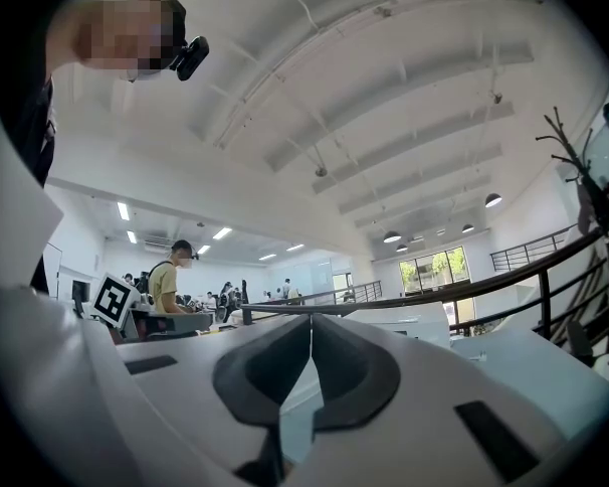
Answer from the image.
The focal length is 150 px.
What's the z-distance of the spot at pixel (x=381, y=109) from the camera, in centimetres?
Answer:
193.5 cm or so.
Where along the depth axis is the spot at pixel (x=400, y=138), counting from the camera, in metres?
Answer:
Roughly 2.536 m.
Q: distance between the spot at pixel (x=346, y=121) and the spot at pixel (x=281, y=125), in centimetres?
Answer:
Roughly 109.3 cm in a straight line.
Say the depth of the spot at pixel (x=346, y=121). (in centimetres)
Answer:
I'd say 202.3 cm.
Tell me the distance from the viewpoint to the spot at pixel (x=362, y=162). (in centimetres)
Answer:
It's roughly 326.6 cm from the lens.
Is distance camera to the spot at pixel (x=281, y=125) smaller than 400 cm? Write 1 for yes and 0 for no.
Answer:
1
